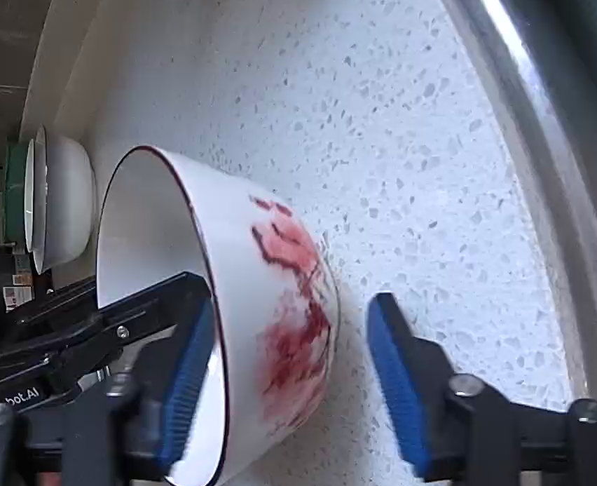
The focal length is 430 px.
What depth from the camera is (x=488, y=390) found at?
0.261ft

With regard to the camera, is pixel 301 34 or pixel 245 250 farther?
pixel 301 34

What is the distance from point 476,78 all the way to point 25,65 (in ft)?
2.120

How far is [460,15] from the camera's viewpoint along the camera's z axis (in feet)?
0.352

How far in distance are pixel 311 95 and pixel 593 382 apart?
13.6cm

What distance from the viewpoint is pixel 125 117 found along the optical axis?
0.317 meters

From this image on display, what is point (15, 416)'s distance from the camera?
0.229ft

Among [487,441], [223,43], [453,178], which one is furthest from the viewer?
[223,43]

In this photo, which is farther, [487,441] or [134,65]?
[134,65]

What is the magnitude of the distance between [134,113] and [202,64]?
11.3 centimetres

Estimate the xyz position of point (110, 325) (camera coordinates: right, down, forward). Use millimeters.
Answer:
(-74, 34, 158)

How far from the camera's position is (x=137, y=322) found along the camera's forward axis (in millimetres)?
161

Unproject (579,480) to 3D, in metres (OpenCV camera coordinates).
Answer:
(0.049, 0.044, 0.055)

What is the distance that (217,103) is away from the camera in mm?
205

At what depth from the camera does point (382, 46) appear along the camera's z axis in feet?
0.409

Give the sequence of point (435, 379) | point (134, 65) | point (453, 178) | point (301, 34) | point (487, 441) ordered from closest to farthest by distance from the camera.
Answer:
1. point (487, 441)
2. point (435, 379)
3. point (453, 178)
4. point (301, 34)
5. point (134, 65)

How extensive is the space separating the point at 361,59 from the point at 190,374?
108 millimetres

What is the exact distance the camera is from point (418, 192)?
0.121 metres

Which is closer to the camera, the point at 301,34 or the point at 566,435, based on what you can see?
the point at 566,435

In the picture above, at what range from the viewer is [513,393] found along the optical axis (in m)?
0.101

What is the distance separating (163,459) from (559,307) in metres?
0.096

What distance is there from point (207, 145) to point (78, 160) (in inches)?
9.65

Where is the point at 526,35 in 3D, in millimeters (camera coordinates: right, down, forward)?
(76, -65, 115)
